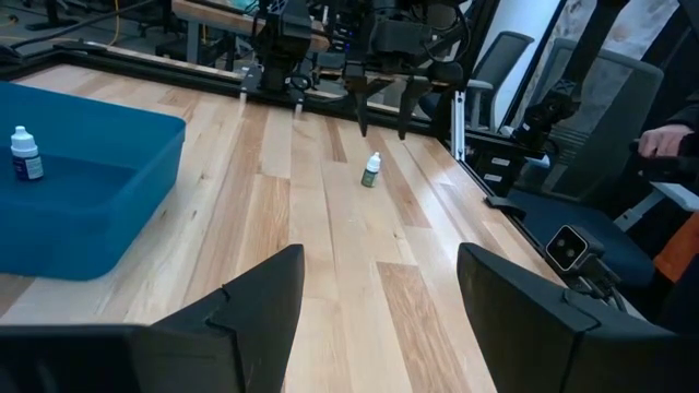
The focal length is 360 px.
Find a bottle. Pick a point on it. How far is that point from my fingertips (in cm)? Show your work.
Where the fingertips would meet: at (384, 262), depth ≈ 11.0 cm
Bottle: at (25, 151), depth ≈ 31.2 cm
Ahead = object depth − fingertip depth = 31.2 − 11.0 = 20.2 cm
Right of the fingertips ≈ -30.1 cm
Down from the fingertips ≈ -6.3 cm
Total distance = √(ahead² + right² + down²) = √(20.2² + (-30.1)² + (-6.3)²) = 36.8 cm
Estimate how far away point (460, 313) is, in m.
0.325
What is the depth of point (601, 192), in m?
1.459
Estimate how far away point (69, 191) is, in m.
0.330
